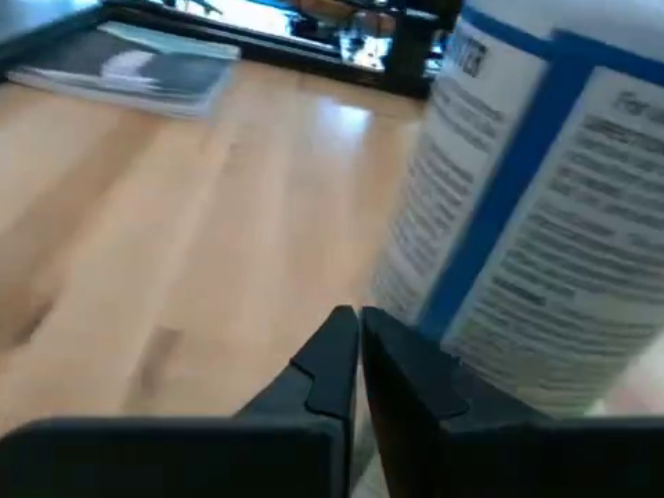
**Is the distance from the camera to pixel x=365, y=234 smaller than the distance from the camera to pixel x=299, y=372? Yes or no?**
No

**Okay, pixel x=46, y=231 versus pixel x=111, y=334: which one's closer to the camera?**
pixel x=111, y=334

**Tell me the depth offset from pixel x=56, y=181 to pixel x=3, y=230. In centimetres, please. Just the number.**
-4.2

